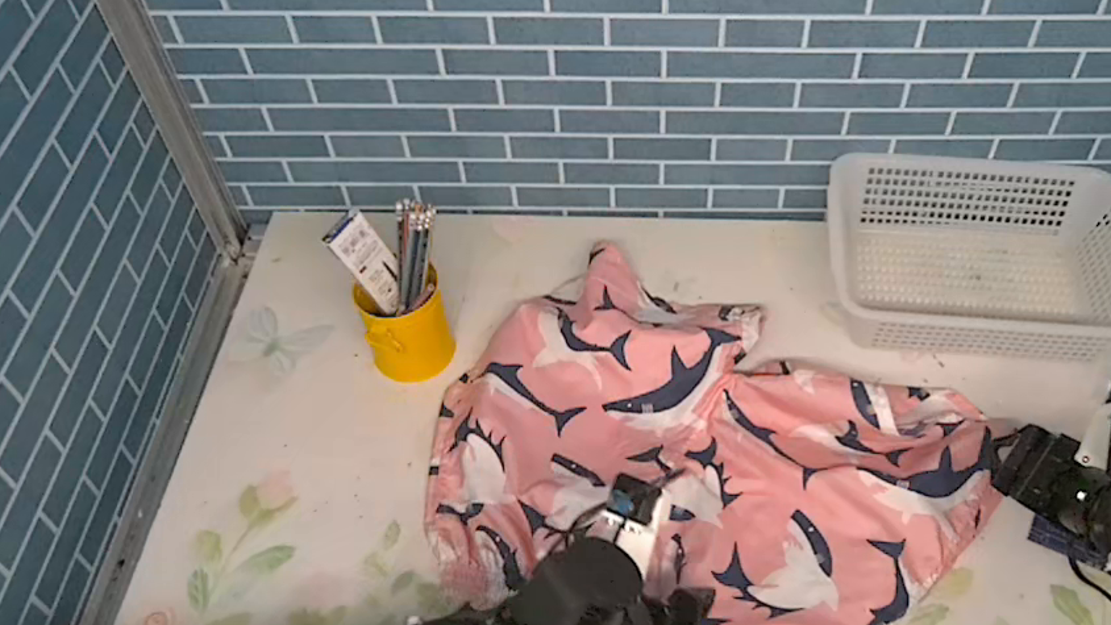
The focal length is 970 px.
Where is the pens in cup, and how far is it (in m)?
(413, 221), 0.998 m
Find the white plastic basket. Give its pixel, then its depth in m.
(955, 257), 1.214 m
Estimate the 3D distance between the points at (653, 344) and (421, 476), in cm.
28.1
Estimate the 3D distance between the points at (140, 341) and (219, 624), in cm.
34.1
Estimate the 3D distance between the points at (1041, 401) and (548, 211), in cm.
63.9
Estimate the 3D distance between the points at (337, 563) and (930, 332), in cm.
65.2
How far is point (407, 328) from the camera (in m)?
1.009
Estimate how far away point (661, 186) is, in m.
1.217
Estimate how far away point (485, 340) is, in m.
1.107
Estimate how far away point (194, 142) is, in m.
1.132
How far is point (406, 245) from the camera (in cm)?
100.9
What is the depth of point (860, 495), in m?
0.956
